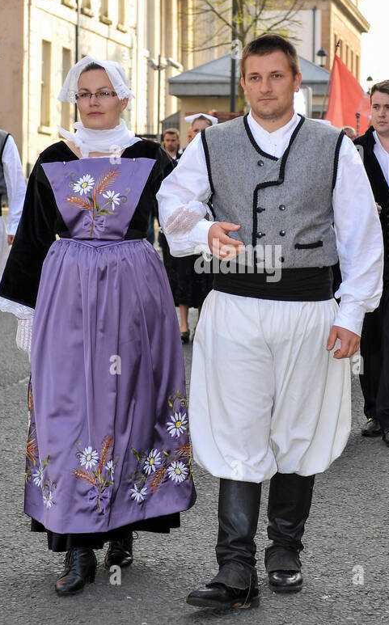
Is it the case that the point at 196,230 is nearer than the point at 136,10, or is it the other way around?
the point at 196,230

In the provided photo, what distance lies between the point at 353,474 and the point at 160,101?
4264cm

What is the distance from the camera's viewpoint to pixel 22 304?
5.32 metres

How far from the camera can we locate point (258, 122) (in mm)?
4865

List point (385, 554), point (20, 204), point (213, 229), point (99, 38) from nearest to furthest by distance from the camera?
point (213, 229) < point (385, 554) < point (20, 204) < point (99, 38)

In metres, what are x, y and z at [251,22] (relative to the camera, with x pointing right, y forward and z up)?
(1.37, 35.00, 7.01)

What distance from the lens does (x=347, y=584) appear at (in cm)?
518

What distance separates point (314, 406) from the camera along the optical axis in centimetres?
492

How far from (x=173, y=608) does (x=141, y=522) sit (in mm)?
413

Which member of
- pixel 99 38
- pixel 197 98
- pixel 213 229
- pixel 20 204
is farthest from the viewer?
pixel 99 38

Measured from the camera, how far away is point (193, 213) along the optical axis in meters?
4.80

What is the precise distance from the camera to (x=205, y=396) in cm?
495

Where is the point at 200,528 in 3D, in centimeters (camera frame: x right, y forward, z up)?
(3, 605, -90)

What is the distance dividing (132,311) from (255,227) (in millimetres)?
594

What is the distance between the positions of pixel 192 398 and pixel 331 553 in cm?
103

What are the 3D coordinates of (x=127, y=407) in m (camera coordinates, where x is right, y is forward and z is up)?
(-0.24, 5.13, -0.34)

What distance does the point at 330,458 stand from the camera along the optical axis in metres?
4.98

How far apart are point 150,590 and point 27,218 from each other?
1.41m

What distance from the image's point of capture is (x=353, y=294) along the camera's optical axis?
4.88 metres

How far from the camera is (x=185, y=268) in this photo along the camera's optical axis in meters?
11.5

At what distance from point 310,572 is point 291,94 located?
1767mm

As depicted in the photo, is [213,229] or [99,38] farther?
[99,38]

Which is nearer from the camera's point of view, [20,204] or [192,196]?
[192,196]
